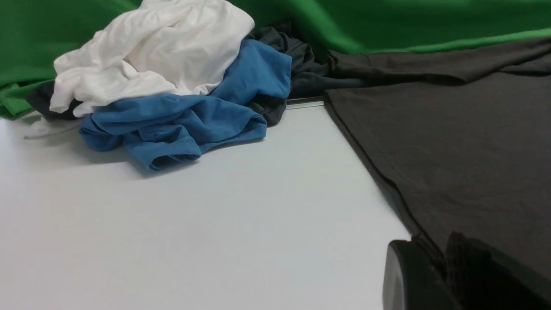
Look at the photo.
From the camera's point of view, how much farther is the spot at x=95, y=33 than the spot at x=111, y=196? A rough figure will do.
0.15 metres
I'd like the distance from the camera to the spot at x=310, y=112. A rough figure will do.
0.54 metres
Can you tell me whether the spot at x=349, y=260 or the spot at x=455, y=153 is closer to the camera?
The spot at x=349, y=260
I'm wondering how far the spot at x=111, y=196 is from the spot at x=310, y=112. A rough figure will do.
0.25 metres
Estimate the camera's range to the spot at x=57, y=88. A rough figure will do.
0.50 metres
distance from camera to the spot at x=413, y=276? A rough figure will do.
0.10 metres
